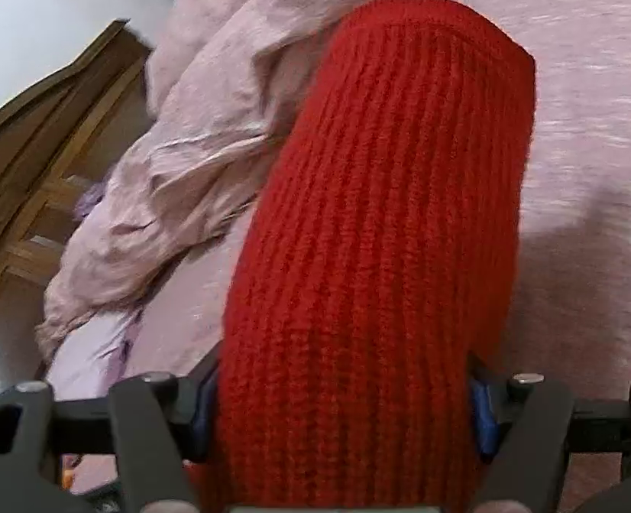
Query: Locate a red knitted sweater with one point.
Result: (382, 232)
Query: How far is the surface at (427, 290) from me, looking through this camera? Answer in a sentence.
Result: I'd estimate 11.4 cm.
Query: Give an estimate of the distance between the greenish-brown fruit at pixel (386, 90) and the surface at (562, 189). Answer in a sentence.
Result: There isn't a greenish-brown fruit in this view.
